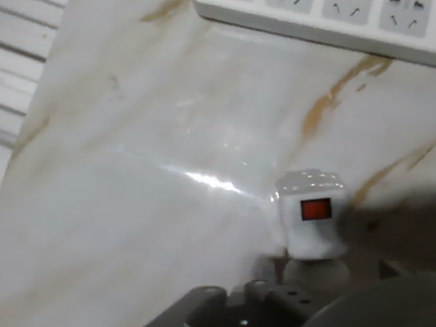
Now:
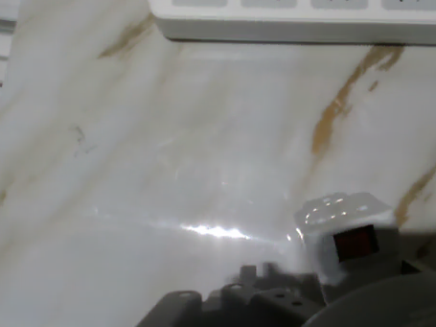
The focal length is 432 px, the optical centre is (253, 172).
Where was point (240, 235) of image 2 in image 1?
[232, 188]
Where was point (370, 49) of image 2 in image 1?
[365, 56]
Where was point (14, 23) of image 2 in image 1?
out of view
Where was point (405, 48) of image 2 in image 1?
[394, 61]
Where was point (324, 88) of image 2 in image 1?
[321, 82]
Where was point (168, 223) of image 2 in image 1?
[176, 169]
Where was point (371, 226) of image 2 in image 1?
[329, 199]
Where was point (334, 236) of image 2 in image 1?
[301, 201]
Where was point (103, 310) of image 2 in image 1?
[115, 227]
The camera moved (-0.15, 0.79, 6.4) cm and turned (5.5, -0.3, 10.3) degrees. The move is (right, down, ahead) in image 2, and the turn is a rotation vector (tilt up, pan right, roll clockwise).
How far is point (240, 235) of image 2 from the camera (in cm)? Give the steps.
In image 1: (232, 188)
Lens distortion: small
Corrected for the turn = (232, 188) rotated by (-5.5, 0.3, -10.3) degrees = (241, 233)
Shift in y = 233 - 235 = -2 px, too small to triangulate
Estimated depth ≈ 27.2 cm
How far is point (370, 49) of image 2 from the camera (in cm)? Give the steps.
In image 1: (365, 56)
Lens distortion: small
Corrected for the turn = (365, 56) rotated by (-5.5, 0.3, -10.3) degrees = (346, 81)
Shift in y = 81 - 49 = 32 px
Pixels from centre = 81 - 172 = -91 px
Depth = (focal length × move down - pixels from centre × move ahead) / shift = (432 × 0.79 - (-91) × 6.4) / 32 = (341.28 - (-582.4)) / 32 = 923.68 / 32 = 28.9 cm
